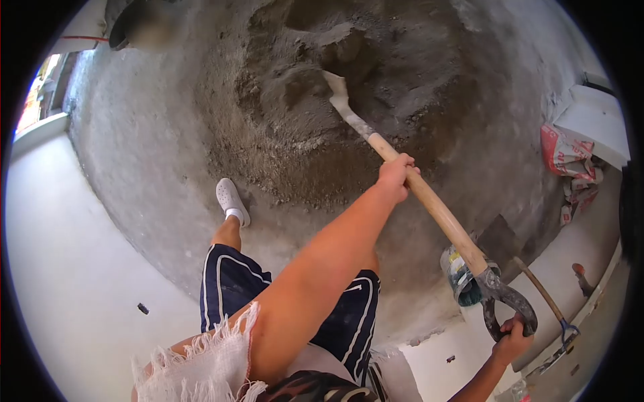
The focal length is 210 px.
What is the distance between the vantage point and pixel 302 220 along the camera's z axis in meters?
1.024

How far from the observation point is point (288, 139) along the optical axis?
0.699m

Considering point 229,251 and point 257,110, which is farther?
point 257,110

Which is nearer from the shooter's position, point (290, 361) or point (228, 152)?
point (290, 361)

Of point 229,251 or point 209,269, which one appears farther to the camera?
point 229,251

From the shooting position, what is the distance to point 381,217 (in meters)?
0.351

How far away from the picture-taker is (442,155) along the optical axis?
0.846 meters

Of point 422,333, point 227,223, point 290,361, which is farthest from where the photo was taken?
point 422,333

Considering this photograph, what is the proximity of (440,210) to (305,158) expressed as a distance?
19.85 inches

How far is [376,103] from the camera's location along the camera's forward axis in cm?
71.9

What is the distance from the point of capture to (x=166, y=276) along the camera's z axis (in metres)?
1.338

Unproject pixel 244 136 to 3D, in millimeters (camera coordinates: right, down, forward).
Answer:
(-310, -311, 746)

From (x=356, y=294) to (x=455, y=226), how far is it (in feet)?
1.095

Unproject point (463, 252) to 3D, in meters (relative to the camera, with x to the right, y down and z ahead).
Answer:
(0.259, 0.072, 0.310)

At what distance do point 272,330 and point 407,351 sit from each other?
83.50 inches

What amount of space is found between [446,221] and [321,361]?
34.2 centimetres

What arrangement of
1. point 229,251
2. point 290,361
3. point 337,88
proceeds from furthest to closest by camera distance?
point 229,251, point 337,88, point 290,361

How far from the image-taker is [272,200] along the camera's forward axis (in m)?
0.978

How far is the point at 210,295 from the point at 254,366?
1.446 feet

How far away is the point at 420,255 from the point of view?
1151mm

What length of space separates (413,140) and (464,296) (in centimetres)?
95.0

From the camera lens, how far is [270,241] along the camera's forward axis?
3.561ft

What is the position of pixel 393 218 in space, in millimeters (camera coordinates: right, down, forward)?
(355, 21, 982)
